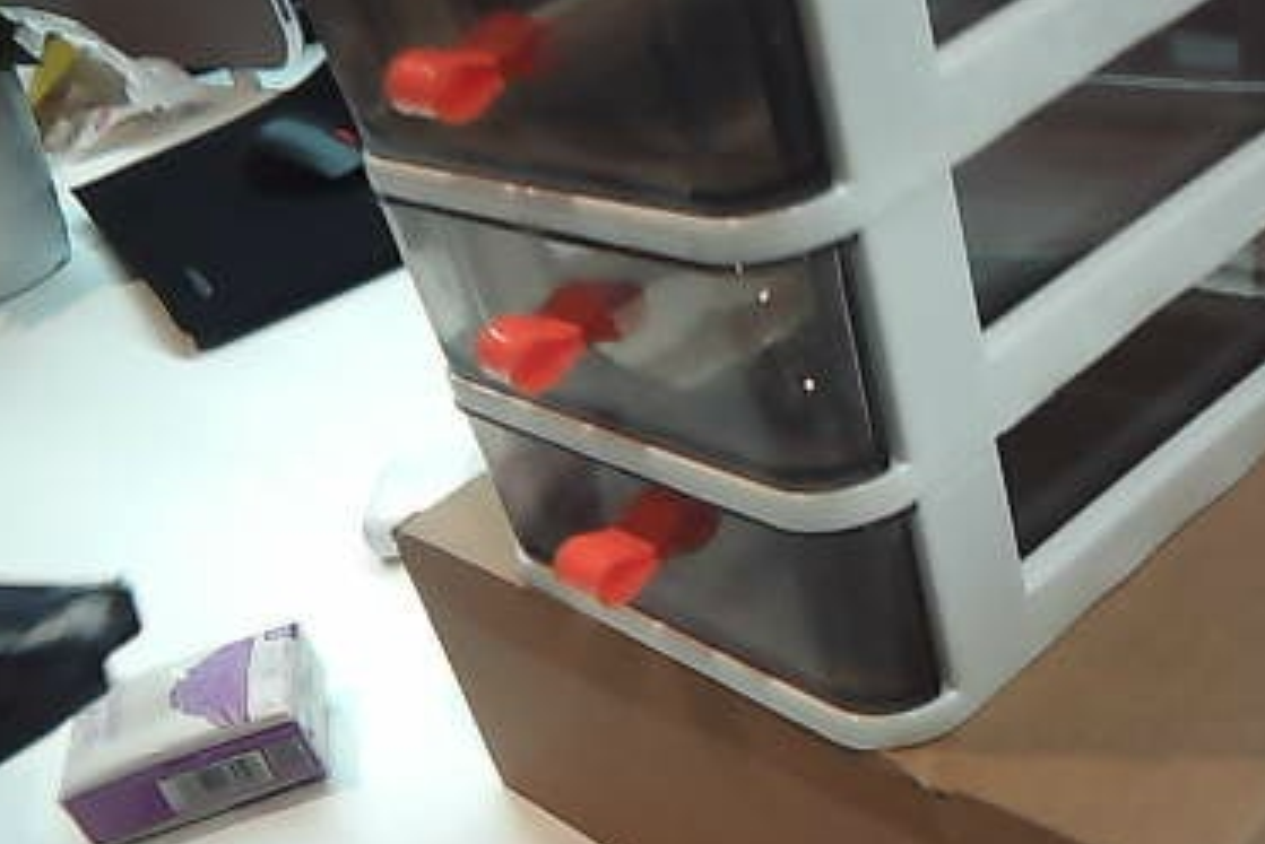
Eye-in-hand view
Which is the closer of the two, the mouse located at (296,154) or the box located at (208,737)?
box
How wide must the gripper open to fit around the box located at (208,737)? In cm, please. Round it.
5
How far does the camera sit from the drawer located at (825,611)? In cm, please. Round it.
28
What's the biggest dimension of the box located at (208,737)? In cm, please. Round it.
8
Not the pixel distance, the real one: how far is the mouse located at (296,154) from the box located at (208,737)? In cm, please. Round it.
58
